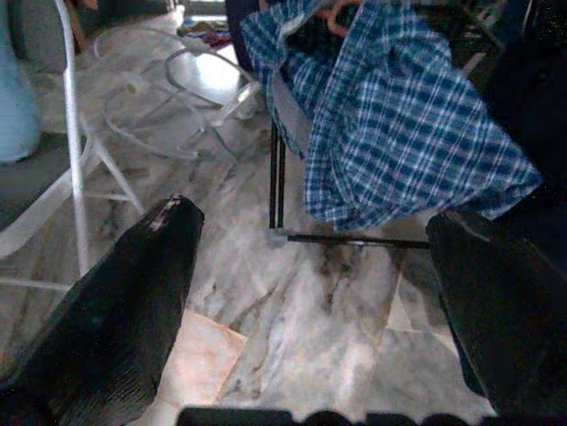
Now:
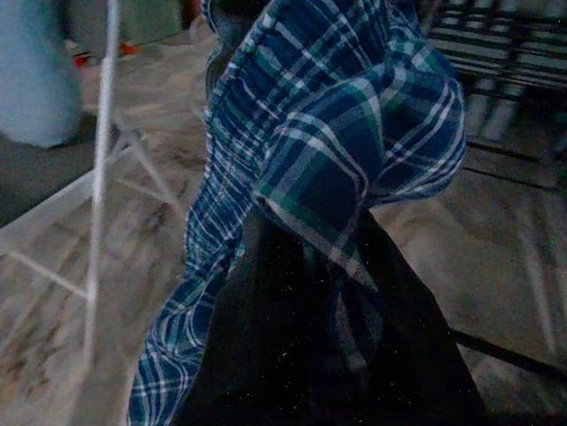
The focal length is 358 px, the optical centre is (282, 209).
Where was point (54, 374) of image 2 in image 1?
hidden
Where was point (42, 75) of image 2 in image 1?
[9, 91]
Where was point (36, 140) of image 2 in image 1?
[8, 155]
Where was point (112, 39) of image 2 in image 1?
[70, 52]
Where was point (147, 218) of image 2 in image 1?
[99, 228]
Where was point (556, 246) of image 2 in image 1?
hidden
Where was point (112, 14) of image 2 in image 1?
[68, 31]
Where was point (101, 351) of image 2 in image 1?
hidden
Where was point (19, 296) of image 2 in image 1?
out of view
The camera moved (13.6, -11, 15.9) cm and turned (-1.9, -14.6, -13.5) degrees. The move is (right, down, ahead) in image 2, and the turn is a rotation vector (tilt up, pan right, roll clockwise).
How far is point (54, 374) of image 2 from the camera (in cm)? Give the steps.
Same point in image 1: hidden, so can't triangulate
Depth ≈ 78.0 cm
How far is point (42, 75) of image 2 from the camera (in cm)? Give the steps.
Same point in image 1: (9, 91)
Lens distortion: small
Corrected for the turn = (9, 91) rotated by (1.9, 14.6, 13.5) degrees = (159, 50)
Parallax in x = 159 - 42 = 117 px
Pixels from centre = 159 - 282 = -123 px
Depth = (focal length * move right - pixels from centre * move ahead) / parallax = (358 * 13.6 - (-123) * 15.9) / 117 = (4868.8 - (-1955.7)) / 117 = 6824.5 / 117 = 58.3 cm
